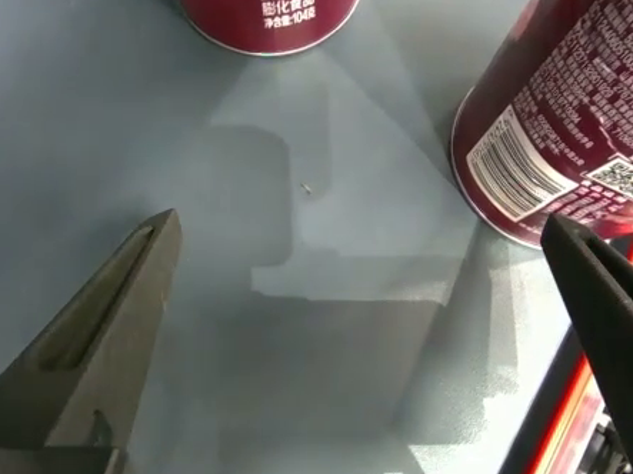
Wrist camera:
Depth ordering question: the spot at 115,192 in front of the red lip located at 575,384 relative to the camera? no
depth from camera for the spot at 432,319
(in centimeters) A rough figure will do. 14 centimeters
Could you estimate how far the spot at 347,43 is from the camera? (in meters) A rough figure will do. 0.16 meters
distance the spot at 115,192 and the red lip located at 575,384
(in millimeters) 158 millimeters
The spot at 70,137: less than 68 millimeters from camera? no
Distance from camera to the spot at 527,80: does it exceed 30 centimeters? no
